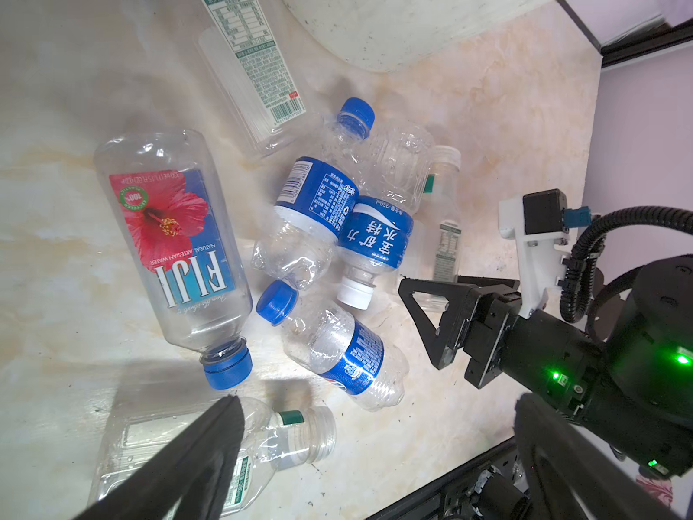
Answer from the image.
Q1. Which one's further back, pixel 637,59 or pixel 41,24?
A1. pixel 637,59

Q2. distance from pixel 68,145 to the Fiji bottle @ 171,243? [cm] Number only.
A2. 8.9

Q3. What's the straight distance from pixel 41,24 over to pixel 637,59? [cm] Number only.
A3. 86.1

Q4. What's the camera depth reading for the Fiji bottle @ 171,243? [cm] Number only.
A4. 18.2

